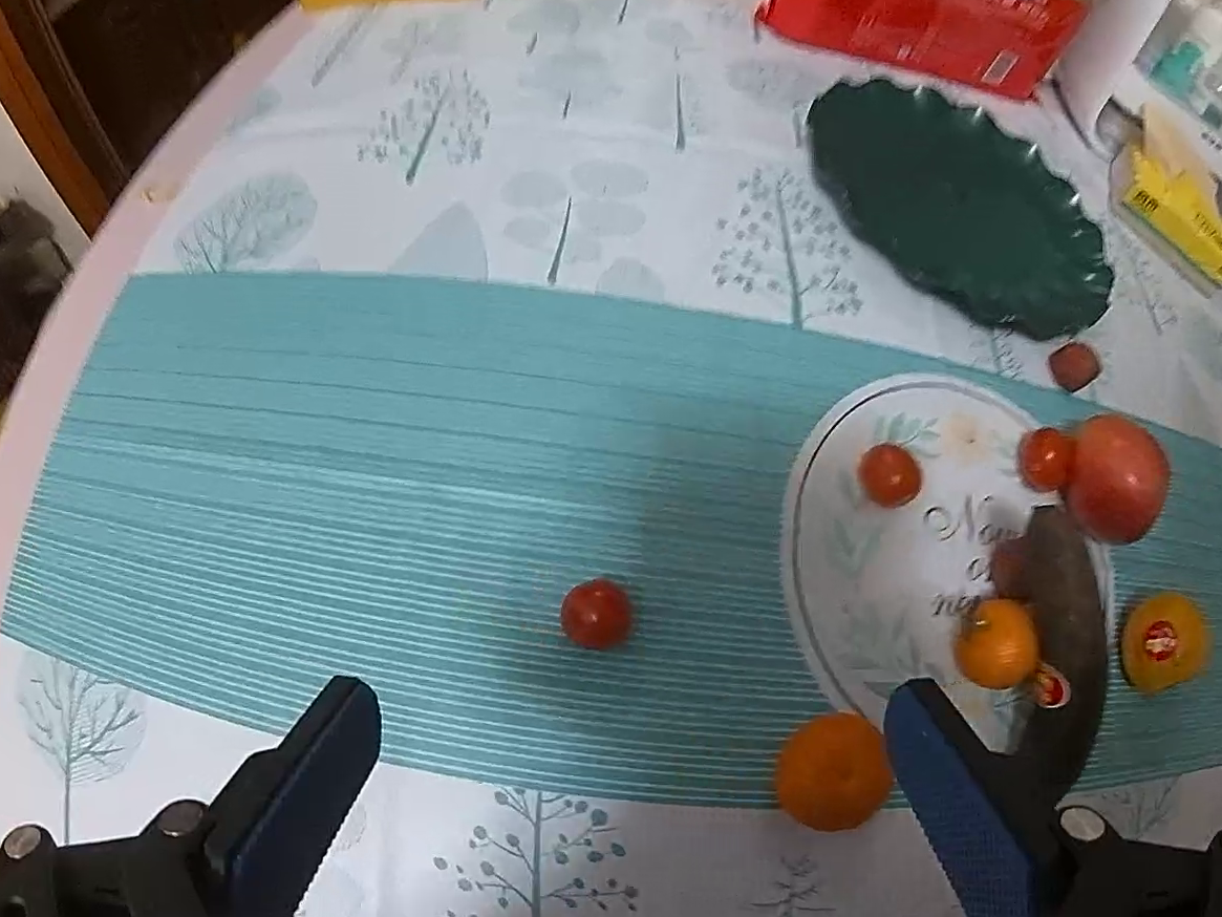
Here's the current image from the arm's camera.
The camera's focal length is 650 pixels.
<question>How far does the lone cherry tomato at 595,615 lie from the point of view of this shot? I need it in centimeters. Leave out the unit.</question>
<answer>23.2</answer>
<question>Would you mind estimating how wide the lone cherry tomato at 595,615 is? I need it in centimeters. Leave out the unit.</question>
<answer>2.6</answer>
